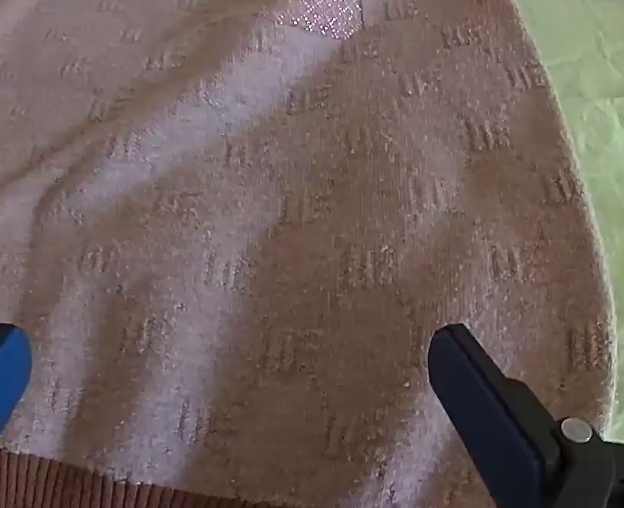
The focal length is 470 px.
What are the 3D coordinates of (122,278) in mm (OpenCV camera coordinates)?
(-90, 13, 212)

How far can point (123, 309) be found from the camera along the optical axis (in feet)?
0.677

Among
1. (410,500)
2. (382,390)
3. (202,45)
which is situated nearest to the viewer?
(410,500)

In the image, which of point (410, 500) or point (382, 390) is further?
point (382, 390)

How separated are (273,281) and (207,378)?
5.3cm

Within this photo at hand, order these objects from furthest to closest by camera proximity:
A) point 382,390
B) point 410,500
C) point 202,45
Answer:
1. point 202,45
2. point 382,390
3. point 410,500

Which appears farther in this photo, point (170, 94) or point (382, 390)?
point (170, 94)

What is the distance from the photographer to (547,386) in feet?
0.569

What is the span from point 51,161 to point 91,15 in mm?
146

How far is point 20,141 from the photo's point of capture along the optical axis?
247 millimetres

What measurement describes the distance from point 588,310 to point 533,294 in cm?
2.8

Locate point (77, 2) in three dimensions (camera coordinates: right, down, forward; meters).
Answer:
(-0.183, -0.199, 0.303)

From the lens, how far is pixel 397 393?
18.4 cm

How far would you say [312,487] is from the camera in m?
0.169

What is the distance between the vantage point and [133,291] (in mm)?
210

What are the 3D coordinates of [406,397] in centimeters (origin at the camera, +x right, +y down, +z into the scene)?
(3.9, 5.8, 18.2)

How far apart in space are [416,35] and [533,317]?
0.188 m

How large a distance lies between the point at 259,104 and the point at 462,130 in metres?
0.118

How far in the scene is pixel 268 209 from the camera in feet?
0.767

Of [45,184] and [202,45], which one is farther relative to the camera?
[202,45]

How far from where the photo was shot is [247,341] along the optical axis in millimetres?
205

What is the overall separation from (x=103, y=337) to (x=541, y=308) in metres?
0.196

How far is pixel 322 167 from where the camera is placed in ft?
0.793
